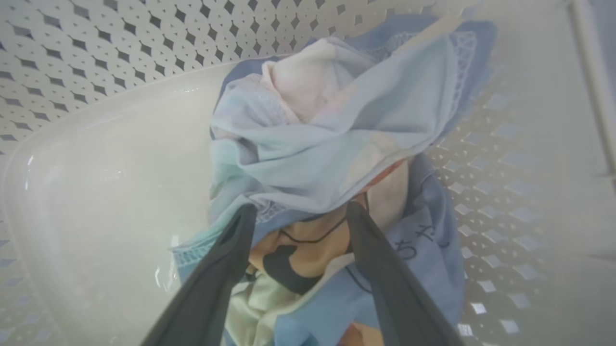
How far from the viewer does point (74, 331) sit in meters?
0.14

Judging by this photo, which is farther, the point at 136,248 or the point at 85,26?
the point at 136,248

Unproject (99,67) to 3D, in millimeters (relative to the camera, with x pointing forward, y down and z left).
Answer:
(121, -52, 110)

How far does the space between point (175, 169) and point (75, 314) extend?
110 mm

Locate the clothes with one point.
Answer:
[327, 139]

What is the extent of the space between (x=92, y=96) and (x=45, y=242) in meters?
0.10

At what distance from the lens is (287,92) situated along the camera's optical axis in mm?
110

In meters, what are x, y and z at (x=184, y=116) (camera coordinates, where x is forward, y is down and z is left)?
(0.153, -0.032, 0.079)

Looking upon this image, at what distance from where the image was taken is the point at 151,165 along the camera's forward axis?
0.15 metres

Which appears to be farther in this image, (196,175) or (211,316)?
(196,175)

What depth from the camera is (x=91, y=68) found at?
4.69 inches

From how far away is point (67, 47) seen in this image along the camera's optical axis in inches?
3.99

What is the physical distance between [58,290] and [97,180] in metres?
0.07

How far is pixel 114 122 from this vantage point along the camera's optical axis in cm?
14.4

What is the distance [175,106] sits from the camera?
15.0 cm

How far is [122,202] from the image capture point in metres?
0.15

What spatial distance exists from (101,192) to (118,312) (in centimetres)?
7.8
